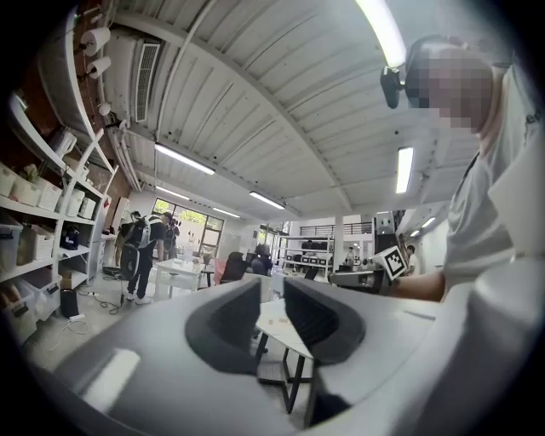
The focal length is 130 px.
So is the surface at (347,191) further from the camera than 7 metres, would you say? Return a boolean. false
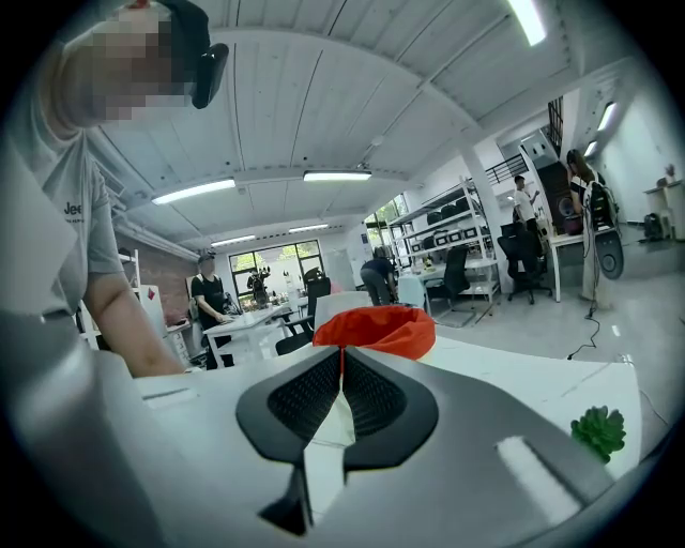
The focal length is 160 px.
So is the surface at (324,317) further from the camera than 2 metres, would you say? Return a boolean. false
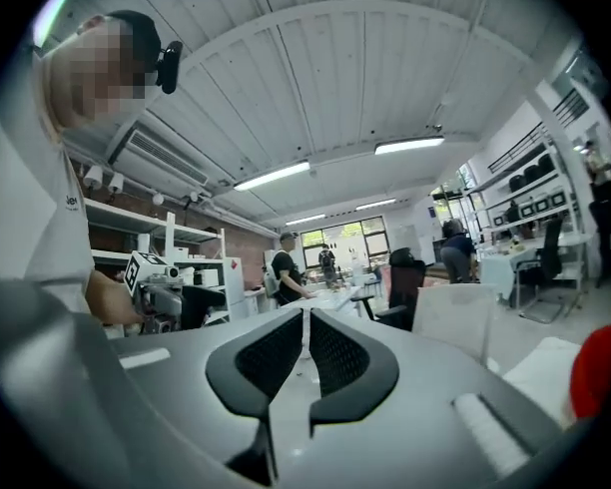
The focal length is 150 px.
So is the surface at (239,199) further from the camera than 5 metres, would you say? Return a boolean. false
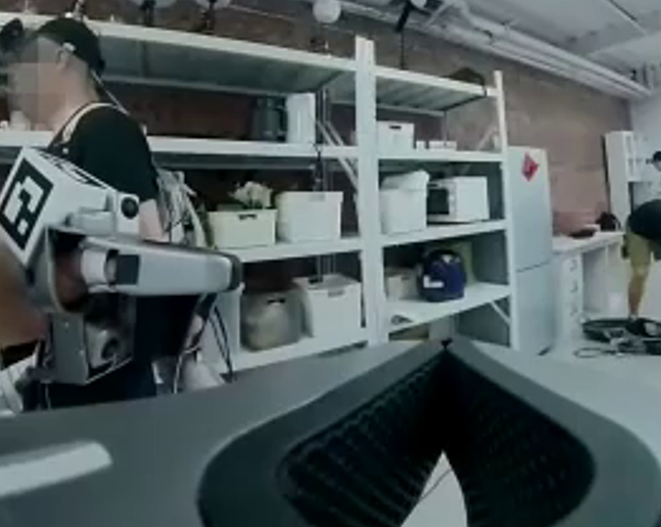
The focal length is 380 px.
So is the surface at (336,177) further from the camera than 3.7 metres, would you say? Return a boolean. false
